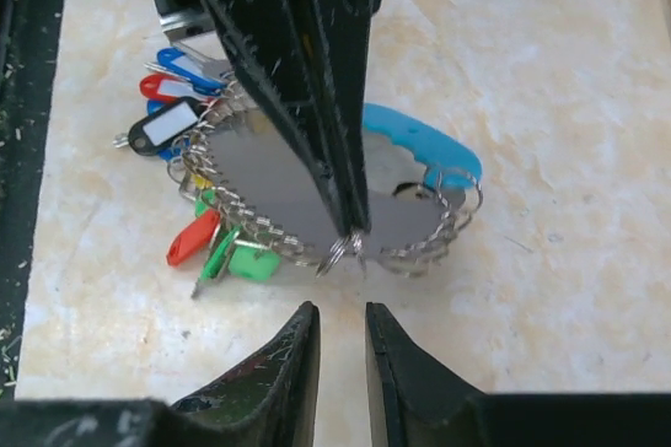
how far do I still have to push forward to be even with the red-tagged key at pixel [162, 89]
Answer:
About 7.3 inches, forward only.
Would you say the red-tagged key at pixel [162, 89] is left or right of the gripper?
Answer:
I'd say left.
